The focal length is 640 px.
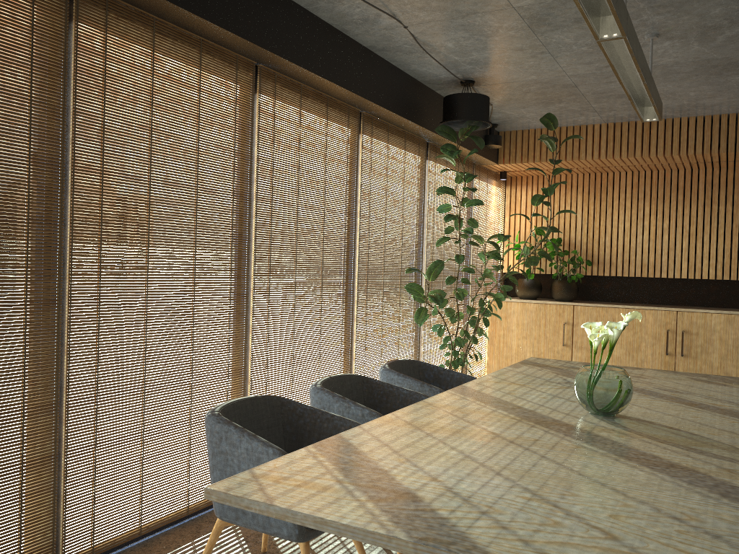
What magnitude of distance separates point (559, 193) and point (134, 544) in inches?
289

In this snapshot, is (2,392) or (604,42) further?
(604,42)

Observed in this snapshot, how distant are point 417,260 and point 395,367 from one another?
246 cm

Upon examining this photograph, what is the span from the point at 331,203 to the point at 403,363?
1487mm

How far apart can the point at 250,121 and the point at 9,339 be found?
7.18ft

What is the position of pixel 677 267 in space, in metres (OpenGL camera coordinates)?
(4.04, 0.12, -8.41)

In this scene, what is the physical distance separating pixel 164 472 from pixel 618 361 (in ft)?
20.2

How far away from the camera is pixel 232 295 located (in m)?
4.38

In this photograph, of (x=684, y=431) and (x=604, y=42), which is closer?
(x=684, y=431)

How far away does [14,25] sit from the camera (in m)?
2.99

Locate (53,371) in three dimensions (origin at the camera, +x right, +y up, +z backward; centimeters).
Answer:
(-159, -48, -323)

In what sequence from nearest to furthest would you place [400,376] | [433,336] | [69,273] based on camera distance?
[69,273] → [400,376] → [433,336]

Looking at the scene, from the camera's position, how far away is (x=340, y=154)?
5510mm

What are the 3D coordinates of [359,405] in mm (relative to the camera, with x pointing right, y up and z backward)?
(-60, -743, -3693)

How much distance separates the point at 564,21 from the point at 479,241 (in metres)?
3.65

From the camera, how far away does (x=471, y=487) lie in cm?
215

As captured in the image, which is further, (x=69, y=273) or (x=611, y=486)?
(x=69, y=273)

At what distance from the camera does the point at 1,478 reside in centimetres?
302

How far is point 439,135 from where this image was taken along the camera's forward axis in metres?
6.77

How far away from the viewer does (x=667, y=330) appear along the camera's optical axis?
308 inches

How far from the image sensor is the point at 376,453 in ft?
8.23

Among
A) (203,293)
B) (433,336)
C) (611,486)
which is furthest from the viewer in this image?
(433,336)

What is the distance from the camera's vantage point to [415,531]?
1.78m
